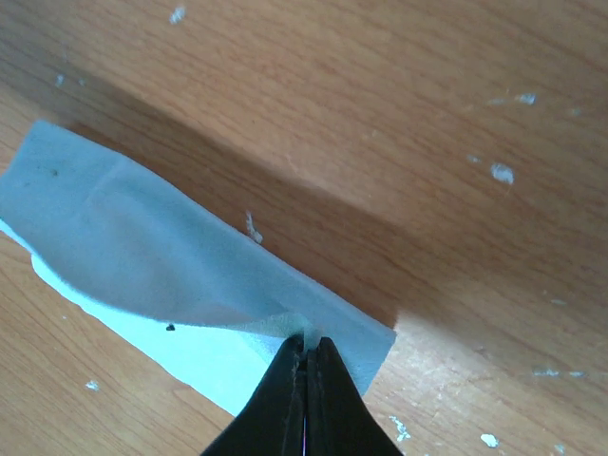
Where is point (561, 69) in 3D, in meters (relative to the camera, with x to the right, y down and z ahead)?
(0.060, -0.036, 0.085)

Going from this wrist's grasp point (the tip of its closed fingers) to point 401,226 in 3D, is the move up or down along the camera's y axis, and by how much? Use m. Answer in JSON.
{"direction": "up", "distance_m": 0.033}

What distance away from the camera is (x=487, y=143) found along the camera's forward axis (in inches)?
3.67

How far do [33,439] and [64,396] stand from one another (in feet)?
0.138

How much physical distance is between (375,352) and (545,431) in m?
0.052

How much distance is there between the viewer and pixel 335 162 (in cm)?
10.7

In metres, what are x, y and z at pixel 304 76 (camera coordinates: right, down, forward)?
(0.000, -0.042, 0.104)

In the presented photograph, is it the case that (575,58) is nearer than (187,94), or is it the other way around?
(575,58)

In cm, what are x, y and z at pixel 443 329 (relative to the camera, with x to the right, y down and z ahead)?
(4.1, 3.0, 10.8)

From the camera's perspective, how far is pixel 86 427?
0.173 meters

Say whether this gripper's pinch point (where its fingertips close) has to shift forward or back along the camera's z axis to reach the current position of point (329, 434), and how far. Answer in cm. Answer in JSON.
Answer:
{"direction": "back", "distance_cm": 4.2}

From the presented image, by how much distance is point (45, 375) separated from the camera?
174mm

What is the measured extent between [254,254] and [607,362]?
3.99 inches

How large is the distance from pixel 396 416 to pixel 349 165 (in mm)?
82

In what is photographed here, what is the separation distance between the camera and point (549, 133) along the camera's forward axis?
8.8 centimetres

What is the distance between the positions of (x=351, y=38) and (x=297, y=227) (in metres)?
0.055

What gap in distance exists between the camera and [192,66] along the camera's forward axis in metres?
0.114

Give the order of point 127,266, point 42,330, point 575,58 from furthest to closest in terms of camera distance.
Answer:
1. point 42,330
2. point 127,266
3. point 575,58

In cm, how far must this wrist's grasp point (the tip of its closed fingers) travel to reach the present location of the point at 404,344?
3.4

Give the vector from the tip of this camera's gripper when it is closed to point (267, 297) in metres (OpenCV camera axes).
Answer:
(-0.013, -0.010, 0.022)

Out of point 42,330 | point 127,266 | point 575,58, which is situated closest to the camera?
point 575,58

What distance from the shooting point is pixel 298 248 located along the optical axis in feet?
0.383

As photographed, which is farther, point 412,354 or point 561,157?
point 412,354

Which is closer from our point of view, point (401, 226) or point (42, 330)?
point (401, 226)

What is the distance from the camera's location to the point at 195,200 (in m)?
0.125

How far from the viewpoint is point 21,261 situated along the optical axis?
16.0cm

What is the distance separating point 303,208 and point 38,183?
9.6 cm
